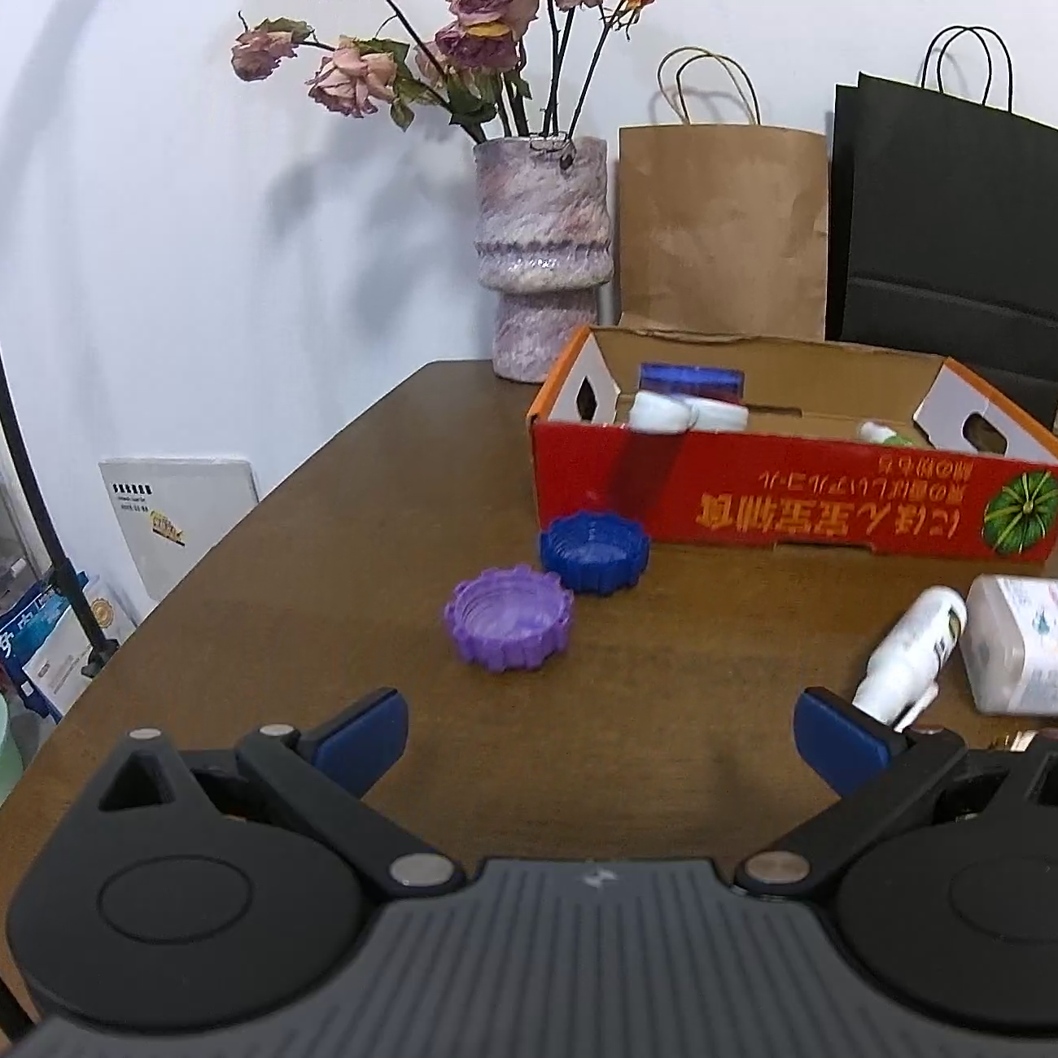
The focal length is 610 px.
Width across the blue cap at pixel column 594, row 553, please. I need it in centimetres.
5.2 cm.
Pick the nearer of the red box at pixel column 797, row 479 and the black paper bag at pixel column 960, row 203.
The red box.
